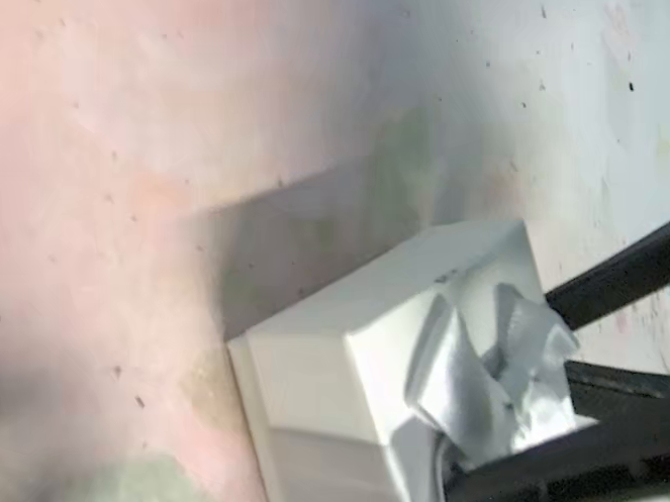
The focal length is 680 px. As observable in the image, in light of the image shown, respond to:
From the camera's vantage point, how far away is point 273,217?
0.151m

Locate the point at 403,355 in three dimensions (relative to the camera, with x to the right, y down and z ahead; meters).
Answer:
(0.010, 0.017, 0.131)

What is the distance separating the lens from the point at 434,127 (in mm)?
214

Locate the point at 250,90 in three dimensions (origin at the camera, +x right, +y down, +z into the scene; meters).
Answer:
(-0.019, -0.033, 0.148)

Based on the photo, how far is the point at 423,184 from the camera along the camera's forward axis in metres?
0.205

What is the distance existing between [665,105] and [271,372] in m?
0.354

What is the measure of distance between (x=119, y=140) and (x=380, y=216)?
0.277 feet

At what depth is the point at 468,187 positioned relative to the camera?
0.228 meters

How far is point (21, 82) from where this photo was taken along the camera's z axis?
0.334 feet

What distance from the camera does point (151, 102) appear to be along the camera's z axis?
0.409 feet

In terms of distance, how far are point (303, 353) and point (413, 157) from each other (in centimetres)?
9.0

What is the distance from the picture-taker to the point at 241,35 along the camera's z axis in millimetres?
147

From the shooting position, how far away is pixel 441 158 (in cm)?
21.5

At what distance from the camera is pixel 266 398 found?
0.135 meters

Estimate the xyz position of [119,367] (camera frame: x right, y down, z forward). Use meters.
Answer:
(-0.038, 0.019, 0.115)

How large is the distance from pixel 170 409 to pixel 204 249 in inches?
1.15

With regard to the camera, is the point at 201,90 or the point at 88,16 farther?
the point at 201,90

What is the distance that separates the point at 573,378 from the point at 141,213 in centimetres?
10.6

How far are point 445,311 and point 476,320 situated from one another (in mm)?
13
